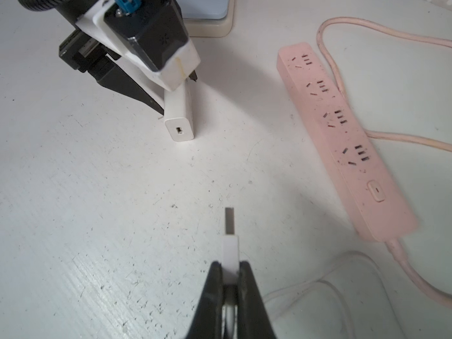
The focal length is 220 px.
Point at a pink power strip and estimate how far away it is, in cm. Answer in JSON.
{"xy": [379, 210], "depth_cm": 19.6}
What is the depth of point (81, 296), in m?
0.20
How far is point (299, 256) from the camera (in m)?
0.21
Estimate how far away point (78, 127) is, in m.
0.28
